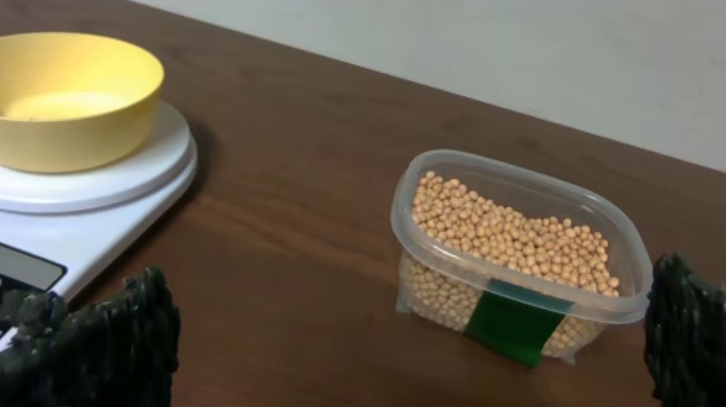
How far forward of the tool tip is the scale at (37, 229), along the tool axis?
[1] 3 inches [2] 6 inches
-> 2
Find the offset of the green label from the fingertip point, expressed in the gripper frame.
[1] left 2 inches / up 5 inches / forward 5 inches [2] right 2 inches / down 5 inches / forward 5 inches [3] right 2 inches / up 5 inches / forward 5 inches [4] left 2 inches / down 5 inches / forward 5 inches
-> 2
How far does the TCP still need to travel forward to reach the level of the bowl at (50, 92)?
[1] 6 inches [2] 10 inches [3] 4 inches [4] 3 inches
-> 2
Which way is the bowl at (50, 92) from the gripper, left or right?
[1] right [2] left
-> 2
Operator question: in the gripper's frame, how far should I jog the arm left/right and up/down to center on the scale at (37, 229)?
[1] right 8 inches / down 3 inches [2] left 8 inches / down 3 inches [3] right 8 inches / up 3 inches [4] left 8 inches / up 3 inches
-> 2
